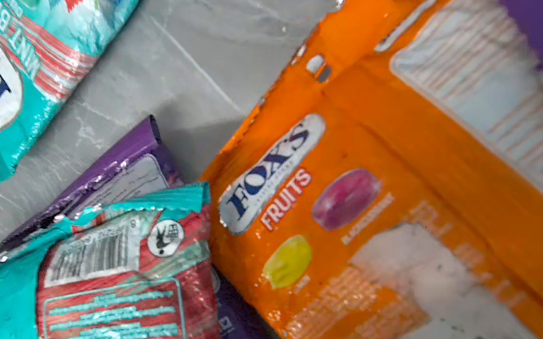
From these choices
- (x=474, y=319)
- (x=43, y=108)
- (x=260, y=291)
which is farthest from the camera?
(x=43, y=108)

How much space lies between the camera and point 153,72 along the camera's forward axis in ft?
0.66

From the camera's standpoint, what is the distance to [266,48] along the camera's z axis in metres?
0.18

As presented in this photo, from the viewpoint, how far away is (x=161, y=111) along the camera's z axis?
0.642ft

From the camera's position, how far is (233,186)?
0.15m

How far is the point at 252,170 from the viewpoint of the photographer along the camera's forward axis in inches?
5.83

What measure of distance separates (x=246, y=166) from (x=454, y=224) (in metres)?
0.06

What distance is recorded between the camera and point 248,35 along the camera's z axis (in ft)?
0.61

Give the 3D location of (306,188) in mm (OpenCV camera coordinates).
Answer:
(8, 5, 134)

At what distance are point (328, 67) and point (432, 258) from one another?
2.46 inches

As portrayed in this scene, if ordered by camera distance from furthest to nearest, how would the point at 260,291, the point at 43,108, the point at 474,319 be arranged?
the point at 43,108 > the point at 260,291 > the point at 474,319

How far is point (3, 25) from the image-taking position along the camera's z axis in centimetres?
21.4

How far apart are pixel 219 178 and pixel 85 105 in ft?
0.33

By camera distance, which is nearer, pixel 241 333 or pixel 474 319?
pixel 474 319

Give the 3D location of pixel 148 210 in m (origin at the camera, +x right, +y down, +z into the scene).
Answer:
(-0.038, 0.012, 0.134)

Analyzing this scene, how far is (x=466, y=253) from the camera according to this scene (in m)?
0.12

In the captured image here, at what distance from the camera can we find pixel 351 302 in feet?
0.40

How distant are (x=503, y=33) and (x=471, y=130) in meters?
0.02

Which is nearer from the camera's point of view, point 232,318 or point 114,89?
point 232,318

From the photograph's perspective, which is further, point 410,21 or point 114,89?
point 114,89

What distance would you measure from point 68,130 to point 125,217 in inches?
4.11

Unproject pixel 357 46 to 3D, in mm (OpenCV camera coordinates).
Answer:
(23, -33, 148)

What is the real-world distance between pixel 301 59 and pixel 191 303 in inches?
3.09
